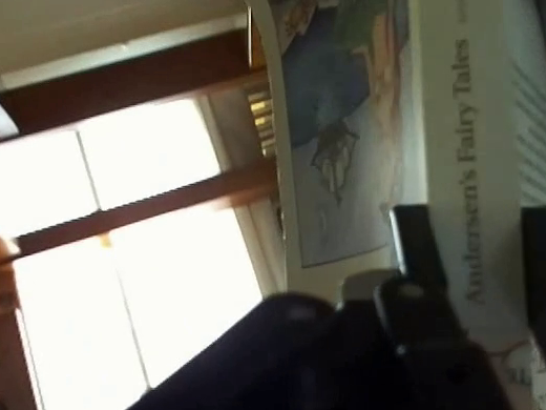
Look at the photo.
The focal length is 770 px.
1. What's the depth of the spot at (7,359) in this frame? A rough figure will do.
Roughly 14 feet.
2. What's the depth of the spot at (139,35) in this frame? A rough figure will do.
Roughly 13 feet.
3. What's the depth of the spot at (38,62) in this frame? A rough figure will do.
Roughly 13 feet.
